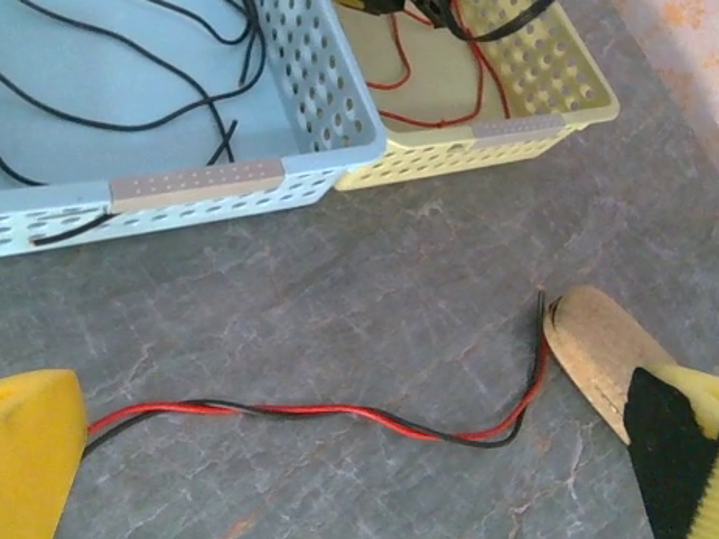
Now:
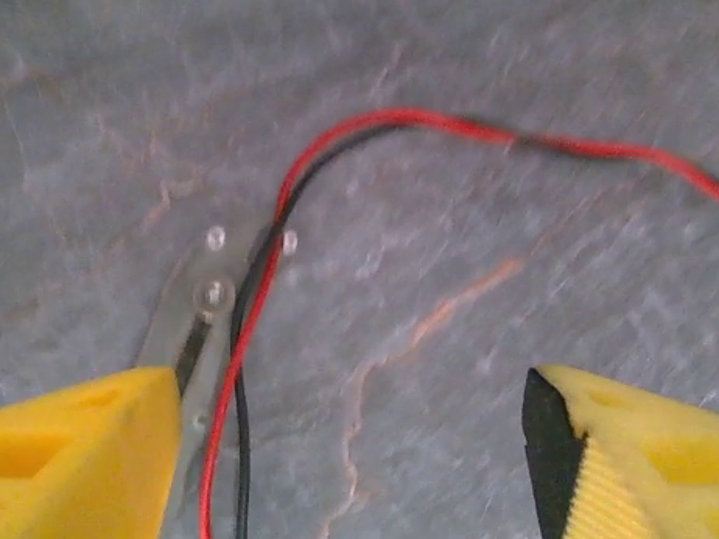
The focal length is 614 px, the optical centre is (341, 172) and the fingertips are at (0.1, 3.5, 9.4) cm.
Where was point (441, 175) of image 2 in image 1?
[182, 453]
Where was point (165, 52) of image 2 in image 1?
out of view
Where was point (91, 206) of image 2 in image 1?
out of view
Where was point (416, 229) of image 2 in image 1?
[160, 506]
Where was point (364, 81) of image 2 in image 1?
[117, 380]
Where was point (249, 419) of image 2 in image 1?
out of view
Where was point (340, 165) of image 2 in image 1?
[93, 459]
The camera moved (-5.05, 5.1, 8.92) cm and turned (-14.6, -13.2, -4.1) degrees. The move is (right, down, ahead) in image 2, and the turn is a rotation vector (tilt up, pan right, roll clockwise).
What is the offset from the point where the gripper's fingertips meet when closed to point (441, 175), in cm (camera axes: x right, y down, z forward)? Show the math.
Same point in image 1: (182, 453)
Lens distortion: small
With the camera's turn undone = (182, 453) rotated by (14.6, 13.2, 4.1) degrees = (321, 268)
Shift in x = 321 − 441 = -120 px
Pixels from centre = 321 − 341 = -20 px
Depth = (focal length × move right − pixels from centre × move ahead) / shift = (614 × (-5.05) − (-20) × 8.92) / (-120) = (-3100.7 − (-178.4)) / (-120) = -2922.3 / (-120) = 24.4 cm
Right of the camera = (x − centre x) × depth / focal length = (441 − 341) × 24.4 / 614 = 4.0 cm
Down from the camera = (y − centre y) × depth / focal length = (175 − 172) × 24.4 / 614 = 0.1 cm
Offset = (right, down, depth) − fingertips = (4.0, 0.1, 24.4) − (0.1, 3.5, 9.4) = (3.9, -3.4, 15.0) cm
Between the fingers? no
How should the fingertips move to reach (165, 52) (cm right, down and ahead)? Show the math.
Same point in image 1: out of view, so can't triangulate
Depth by eye ≈ 22.7 cm
Right of the camera = (x − centre x) × depth / focal length = (165 − 341) × 22.7 / 614 = -6.5 cm
Down from the camera = (y − centre y) × depth / focal length = (52 − 172) × 22.7 / 614 = -4.4 cm
Offset = (right, down, depth) − fingertips = (-6.5, -4.4, 22.7) − (0.1, 3.5, 9.4) = (-6.6, -7.9, 13.3) cm
Between the fingers? no
